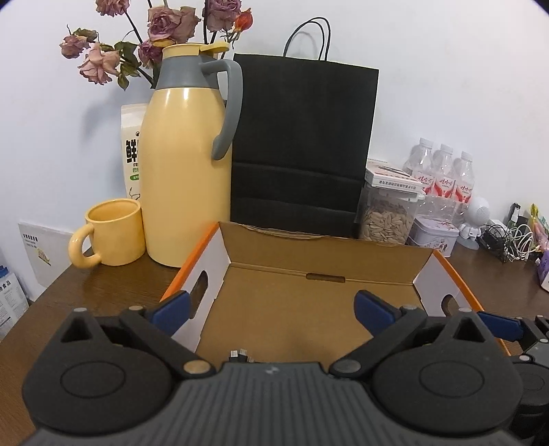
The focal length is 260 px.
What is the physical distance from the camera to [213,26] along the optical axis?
288 mm

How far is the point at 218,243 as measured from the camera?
0.34 meters

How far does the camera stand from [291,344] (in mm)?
259

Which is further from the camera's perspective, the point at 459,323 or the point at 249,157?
the point at 249,157

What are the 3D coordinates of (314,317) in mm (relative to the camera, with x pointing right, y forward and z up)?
(51, 298, -109)

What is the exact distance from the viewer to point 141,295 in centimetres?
29.5

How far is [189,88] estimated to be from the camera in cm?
27.6

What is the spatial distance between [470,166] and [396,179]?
0.29 m

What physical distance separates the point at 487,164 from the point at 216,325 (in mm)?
732

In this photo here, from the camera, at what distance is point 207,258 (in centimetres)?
29.9

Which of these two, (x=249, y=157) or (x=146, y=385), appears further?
(x=249, y=157)

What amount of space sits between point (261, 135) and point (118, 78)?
0.912 ft

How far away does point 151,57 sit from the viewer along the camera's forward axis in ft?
0.96

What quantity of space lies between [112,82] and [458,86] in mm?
854

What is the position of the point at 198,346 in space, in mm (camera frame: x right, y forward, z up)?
(-78, 241, -123)

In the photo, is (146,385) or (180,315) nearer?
(146,385)

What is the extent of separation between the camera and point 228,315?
28.7cm

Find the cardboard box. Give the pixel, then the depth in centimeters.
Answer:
[319,260], 35.9 centimeters
